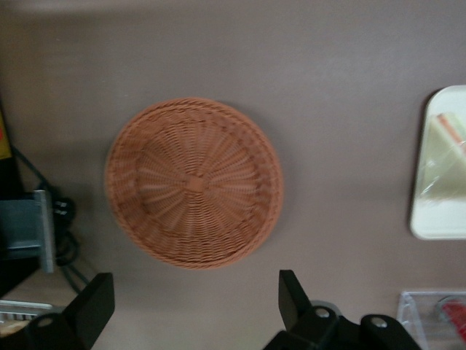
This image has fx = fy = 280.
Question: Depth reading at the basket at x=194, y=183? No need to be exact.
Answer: Somewhere near 503 mm.

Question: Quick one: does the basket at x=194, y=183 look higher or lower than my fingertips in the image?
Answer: In the image, the basket at x=194, y=183 appears higher than the fingertips.

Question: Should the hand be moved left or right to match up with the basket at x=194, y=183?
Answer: It's left for the basket at x=194, y=183.

